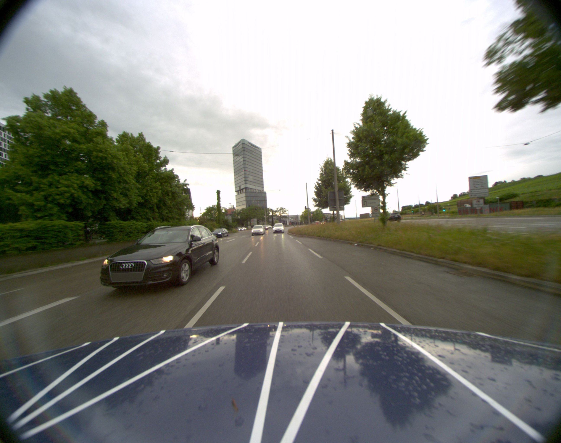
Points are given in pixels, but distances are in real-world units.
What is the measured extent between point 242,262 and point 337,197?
16.9m

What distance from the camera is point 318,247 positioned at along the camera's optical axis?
13.0 m

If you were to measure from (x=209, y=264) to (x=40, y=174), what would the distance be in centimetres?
1514

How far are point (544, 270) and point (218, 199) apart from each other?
5548cm

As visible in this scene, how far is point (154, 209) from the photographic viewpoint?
23.0 meters

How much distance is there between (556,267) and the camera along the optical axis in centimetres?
464

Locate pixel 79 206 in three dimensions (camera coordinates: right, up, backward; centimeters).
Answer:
(-1405, 117, -1366)

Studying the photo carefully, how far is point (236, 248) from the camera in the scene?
14.1 meters

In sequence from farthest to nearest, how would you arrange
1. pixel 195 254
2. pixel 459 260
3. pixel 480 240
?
pixel 480 240, pixel 459 260, pixel 195 254

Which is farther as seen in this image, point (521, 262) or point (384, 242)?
point (384, 242)

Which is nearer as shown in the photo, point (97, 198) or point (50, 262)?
point (50, 262)

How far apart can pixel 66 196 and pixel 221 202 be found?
139 feet

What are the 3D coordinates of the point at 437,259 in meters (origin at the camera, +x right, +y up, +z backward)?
(5.33, -1.24, -6.73)

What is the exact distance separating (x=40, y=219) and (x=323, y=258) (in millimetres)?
17204

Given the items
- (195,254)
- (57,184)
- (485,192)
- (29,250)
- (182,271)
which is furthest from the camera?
(485,192)

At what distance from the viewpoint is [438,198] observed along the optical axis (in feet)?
226

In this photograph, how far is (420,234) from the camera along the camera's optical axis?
971cm

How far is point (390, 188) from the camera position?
15.3 meters

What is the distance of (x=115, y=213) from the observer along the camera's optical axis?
829 inches

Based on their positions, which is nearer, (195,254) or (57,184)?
(195,254)

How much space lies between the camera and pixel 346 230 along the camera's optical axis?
55.8 feet

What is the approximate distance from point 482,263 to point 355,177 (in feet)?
33.1

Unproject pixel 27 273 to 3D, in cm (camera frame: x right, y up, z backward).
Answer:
(-1197, -234, -927)
